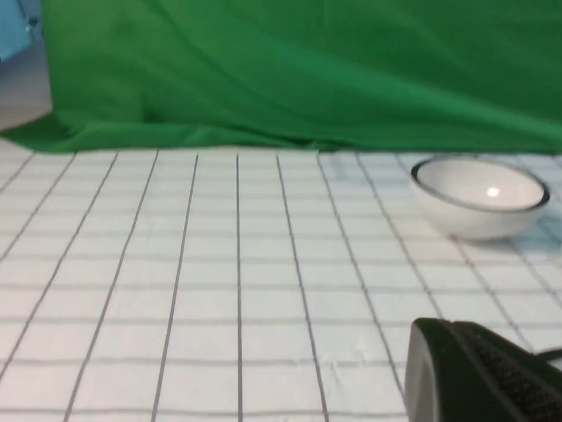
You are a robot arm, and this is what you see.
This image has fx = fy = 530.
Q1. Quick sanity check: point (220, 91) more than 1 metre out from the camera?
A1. No

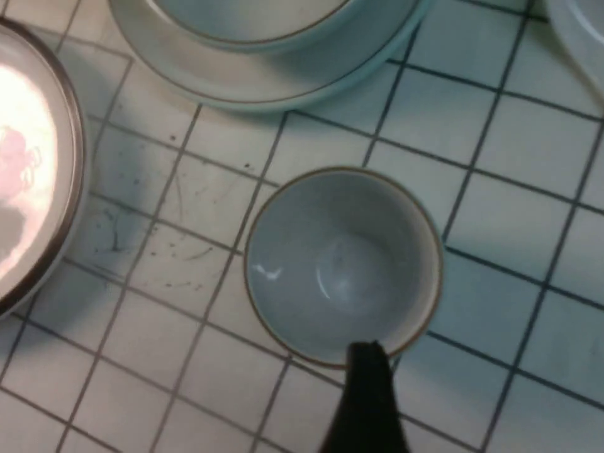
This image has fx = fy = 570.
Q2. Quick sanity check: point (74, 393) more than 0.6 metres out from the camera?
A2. No

